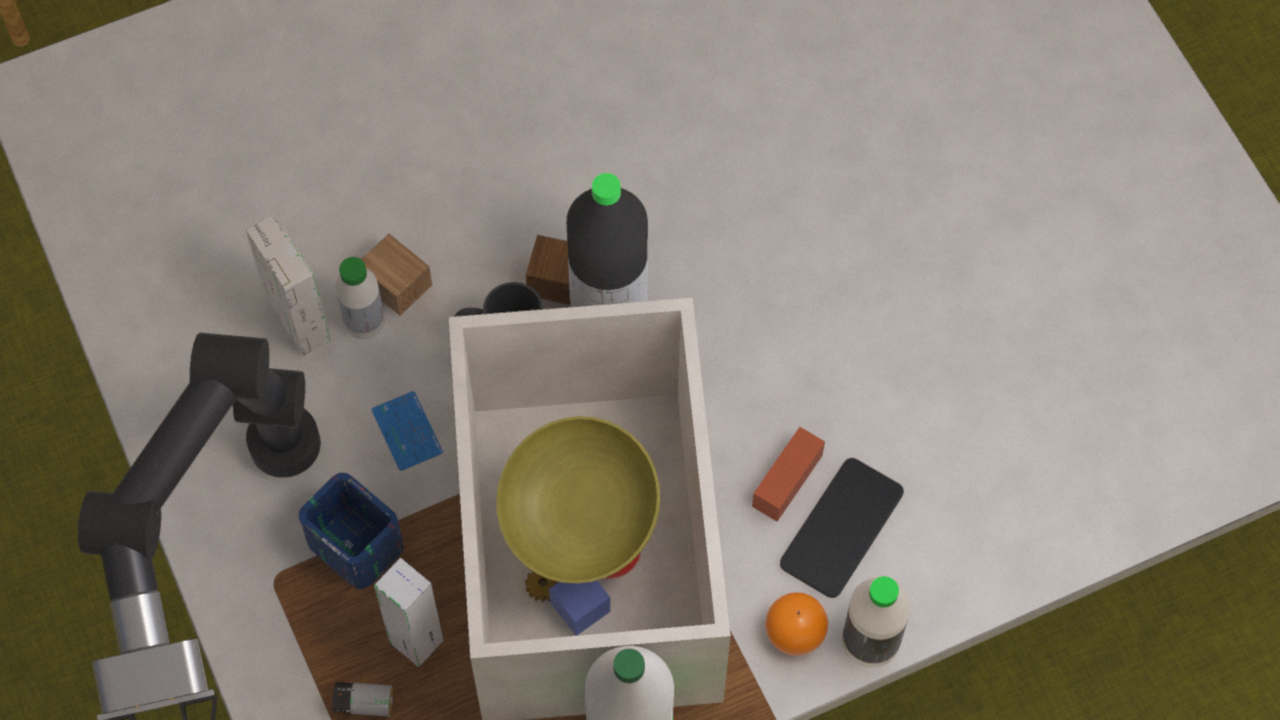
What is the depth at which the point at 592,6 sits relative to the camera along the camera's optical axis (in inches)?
119.18

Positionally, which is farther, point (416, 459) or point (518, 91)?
point (518, 91)

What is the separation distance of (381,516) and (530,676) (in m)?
0.287

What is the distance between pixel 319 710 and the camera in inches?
103.99

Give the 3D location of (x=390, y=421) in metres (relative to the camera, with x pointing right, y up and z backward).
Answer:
(-0.284, -0.070, -2.786)

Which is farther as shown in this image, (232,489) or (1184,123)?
(1184,123)

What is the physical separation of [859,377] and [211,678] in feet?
3.949

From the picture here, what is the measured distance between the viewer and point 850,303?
112.29 inches

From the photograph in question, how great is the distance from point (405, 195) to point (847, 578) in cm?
70.3

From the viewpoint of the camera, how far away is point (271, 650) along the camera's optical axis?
2670 mm

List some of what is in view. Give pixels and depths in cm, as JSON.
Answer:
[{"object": "box", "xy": [409, 612], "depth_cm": 251.3}, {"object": "bin", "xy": [351, 530], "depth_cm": 272.7}]

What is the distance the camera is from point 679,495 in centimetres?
274.5

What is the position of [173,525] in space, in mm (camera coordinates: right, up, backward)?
(-521, -185, -2732)

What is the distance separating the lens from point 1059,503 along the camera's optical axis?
2.745 m

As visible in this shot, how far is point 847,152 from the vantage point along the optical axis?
293.9 centimetres

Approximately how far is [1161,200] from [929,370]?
0.364 metres

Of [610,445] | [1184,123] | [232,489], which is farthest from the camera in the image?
[1184,123]

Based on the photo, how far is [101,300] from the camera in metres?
2.852
